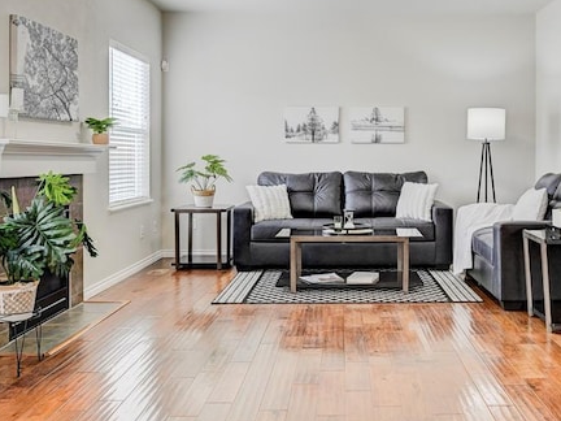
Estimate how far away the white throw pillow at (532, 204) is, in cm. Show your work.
Edge pixels: (514, 204), (548, 204)
True size ≈ 27.3 cm
Size in the image = 548 − 514 = 34 px
Focal length ≈ 620 px
Depth = focal length × true size / size in the image = 620 × 27.3 / 34 = 497.8 cm
